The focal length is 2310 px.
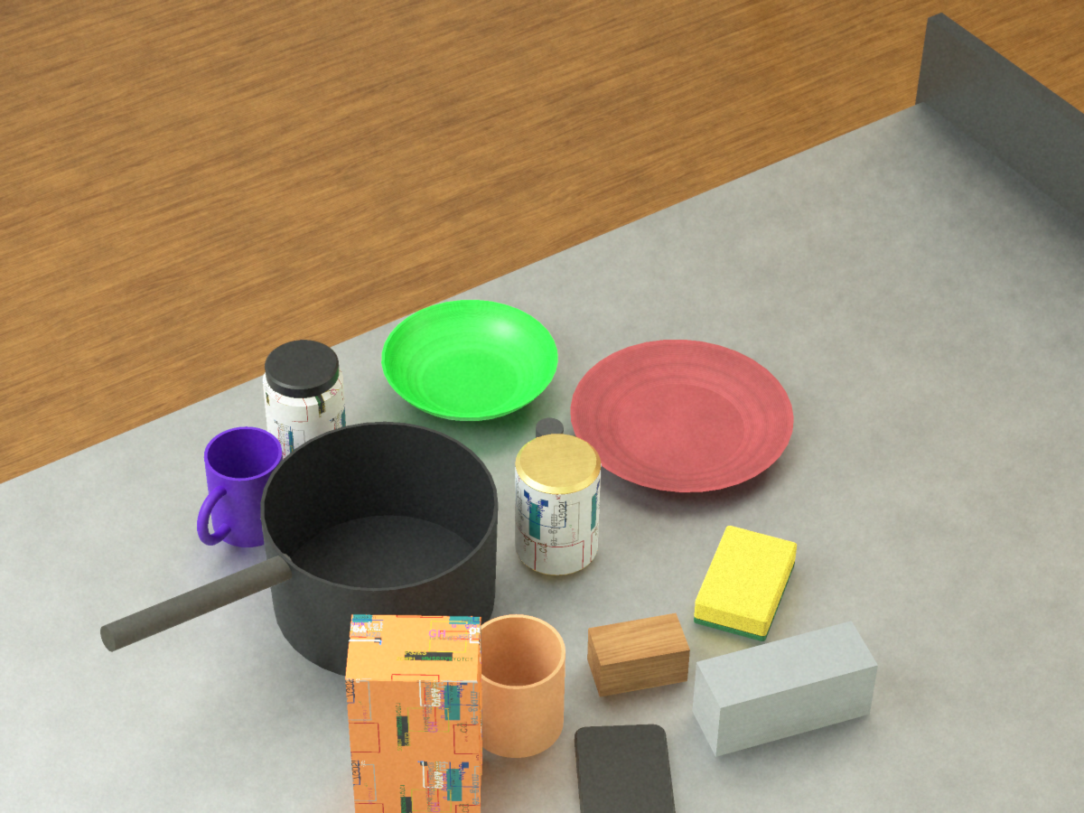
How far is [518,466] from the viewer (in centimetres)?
199.0

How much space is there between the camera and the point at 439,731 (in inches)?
69.79

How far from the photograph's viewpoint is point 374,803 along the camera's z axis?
1836mm

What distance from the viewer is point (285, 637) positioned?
198.6cm

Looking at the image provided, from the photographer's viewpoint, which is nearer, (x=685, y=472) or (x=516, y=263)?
(x=685, y=472)

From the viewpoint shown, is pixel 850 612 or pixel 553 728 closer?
pixel 553 728

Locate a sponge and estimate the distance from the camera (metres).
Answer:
[745, 583], 2.003 metres

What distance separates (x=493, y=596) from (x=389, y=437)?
0.548 feet

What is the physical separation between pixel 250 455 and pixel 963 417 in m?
0.674

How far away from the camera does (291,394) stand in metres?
2.050

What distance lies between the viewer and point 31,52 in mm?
4035

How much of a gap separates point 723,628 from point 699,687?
10.8 cm

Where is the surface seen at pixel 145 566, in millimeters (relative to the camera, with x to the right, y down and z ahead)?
(-351, 142, 2048)

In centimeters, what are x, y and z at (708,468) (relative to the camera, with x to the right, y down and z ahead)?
(15.4, 5.7, 214.0)

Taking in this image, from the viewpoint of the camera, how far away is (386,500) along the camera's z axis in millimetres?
2080

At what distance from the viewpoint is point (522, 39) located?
4080mm

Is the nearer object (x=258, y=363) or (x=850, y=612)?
(x=850, y=612)

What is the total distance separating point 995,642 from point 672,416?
1.263 ft

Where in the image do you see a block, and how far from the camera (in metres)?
(783, 688), 1.872 metres
